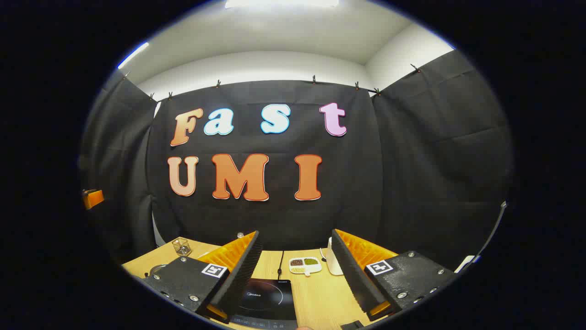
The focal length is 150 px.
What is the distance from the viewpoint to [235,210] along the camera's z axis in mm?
841

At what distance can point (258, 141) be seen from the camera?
87.4cm

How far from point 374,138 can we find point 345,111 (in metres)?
0.316

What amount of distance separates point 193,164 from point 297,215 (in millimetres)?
797

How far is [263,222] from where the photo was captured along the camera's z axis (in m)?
0.857

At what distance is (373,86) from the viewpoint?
1094 millimetres

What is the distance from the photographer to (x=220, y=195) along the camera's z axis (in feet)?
2.719

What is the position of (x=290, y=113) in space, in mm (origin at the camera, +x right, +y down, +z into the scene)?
(-23, -418, 912)

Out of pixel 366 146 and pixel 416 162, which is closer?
pixel 416 162

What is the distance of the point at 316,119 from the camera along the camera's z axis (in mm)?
918

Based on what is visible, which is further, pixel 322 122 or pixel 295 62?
pixel 295 62

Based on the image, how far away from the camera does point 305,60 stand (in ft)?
3.575

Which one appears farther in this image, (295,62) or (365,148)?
(295,62)

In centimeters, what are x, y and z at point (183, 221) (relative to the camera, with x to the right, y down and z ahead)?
(-84.4, 45.8, 80.2)

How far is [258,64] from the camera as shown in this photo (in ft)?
3.347

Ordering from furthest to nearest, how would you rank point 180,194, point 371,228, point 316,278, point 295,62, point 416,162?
point 295,62
point 371,228
point 180,194
point 416,162
point 316,278

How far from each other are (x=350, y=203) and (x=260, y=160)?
0.668m

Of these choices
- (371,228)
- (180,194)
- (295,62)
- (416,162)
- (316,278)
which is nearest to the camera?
(316,278)

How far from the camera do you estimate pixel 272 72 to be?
39.89 inches

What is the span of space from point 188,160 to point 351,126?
1.183 meters

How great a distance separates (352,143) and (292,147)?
42.2cm

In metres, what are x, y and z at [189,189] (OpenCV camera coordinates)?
(-0.719, 0.167, 0.810)

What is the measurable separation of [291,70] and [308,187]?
3.777 ft
